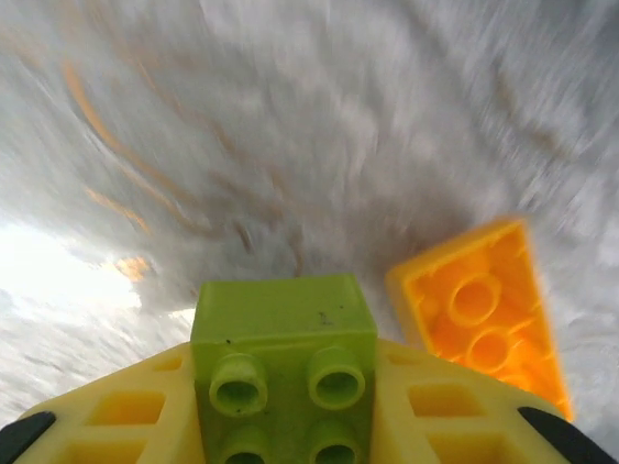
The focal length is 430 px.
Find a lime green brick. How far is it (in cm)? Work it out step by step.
Location: (284, 349)
Edge pixels: (195, 369), (373, 369)
Size in pixels = 373 - 195 = 178 px
Real size ≈ 3.1 cm
Depth = focal length * real size / size in pixels = 430 * 3.1 / 178 = 7.5 cm
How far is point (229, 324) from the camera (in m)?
0.080
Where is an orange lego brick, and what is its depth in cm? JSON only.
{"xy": [465, 298], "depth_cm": 10.3}
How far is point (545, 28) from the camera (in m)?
0.110
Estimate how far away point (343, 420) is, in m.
0.075
